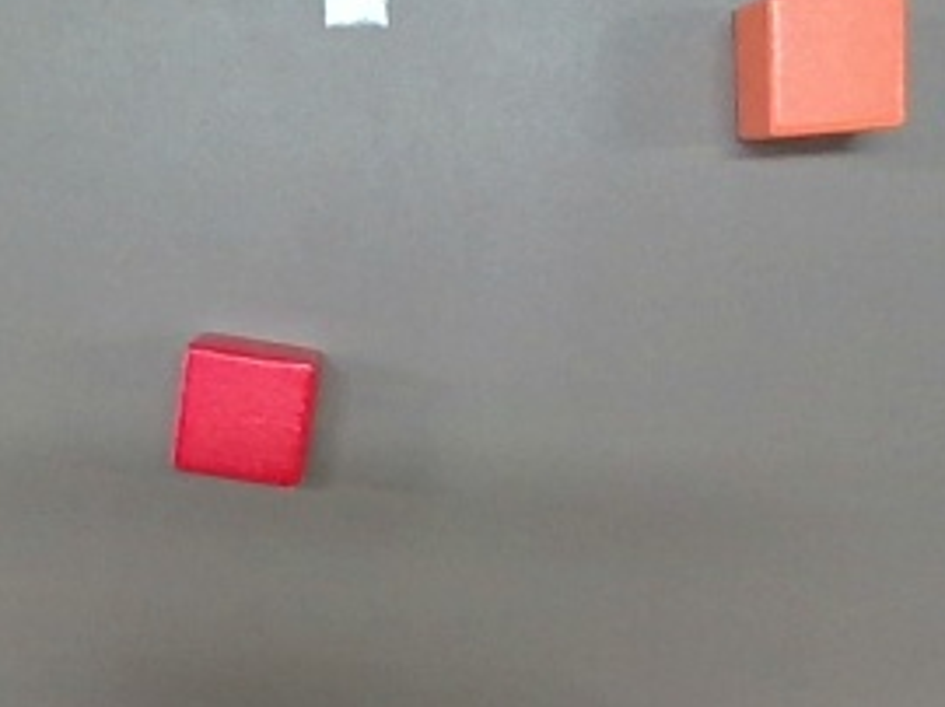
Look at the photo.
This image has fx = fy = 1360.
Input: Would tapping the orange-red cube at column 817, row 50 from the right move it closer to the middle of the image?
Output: yes
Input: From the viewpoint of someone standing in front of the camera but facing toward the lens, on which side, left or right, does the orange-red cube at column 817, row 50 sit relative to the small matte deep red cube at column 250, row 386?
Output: left
